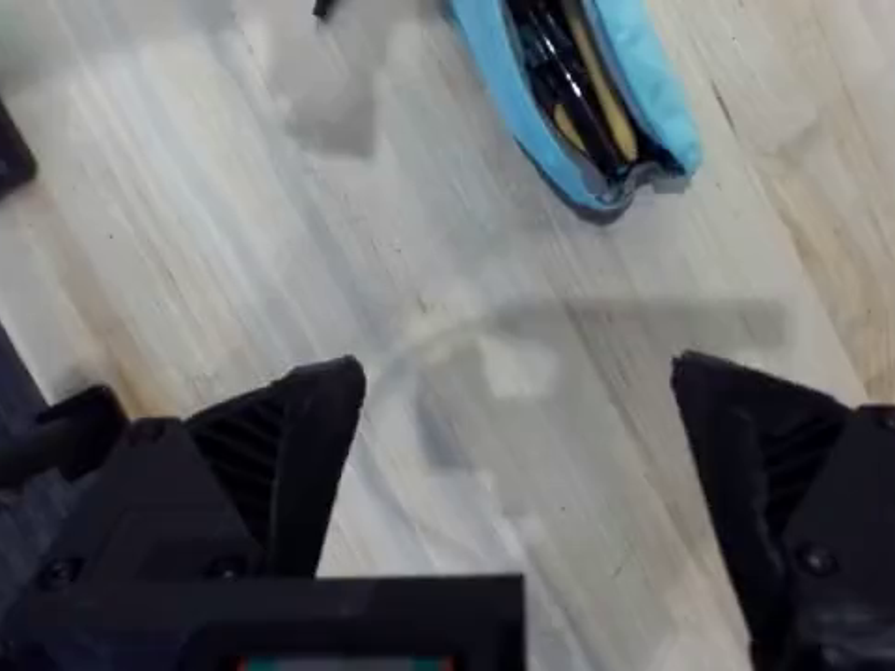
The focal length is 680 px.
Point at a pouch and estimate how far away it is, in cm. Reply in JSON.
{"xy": [536, 38], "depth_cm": 35.8}
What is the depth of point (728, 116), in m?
0.39
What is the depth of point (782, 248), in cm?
39.9
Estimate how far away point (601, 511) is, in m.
0.42
